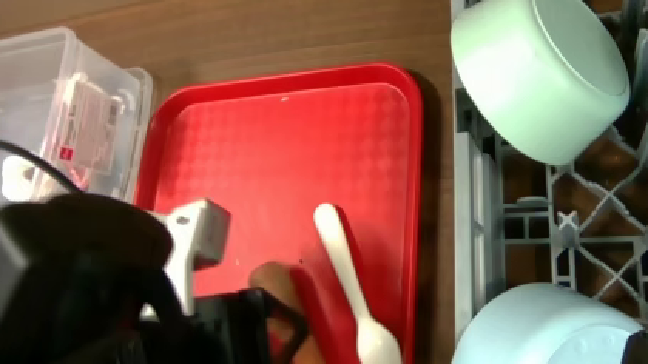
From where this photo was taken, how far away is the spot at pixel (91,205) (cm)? 23.9 centimetres.
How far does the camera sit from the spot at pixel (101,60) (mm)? 531 millimetres.
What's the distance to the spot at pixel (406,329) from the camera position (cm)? 36.9 centimetres.
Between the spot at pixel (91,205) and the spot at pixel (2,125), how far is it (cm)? 54.4 centimetres.
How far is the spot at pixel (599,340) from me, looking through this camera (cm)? 22.3 centimetres.
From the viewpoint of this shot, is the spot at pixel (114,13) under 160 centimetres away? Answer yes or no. Yes.
